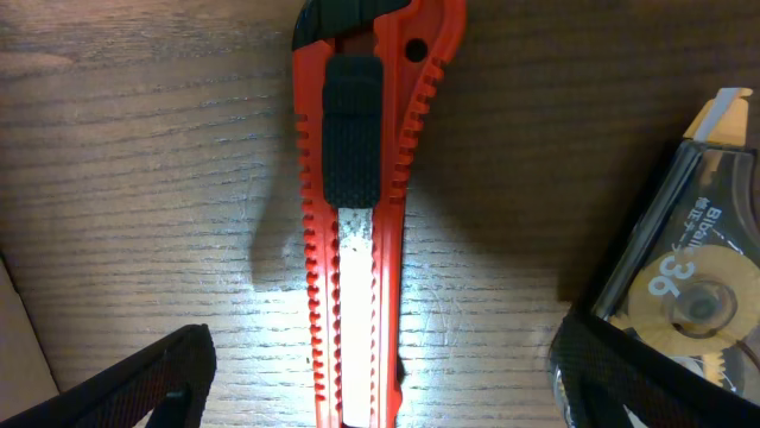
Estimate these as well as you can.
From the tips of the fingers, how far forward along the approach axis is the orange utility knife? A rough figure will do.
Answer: 2 centimeters.
